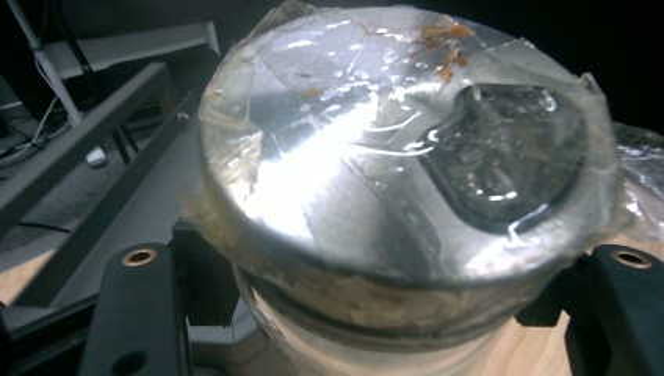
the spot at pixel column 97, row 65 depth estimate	1.54 m.
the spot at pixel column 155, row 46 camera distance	1.55 m.
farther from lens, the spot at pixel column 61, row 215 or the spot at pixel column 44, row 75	The spot at pixel column 44, row 75.
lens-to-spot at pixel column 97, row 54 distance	1.52 m.
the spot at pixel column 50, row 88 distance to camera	1.68 m.
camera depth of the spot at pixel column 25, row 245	1.18 m.
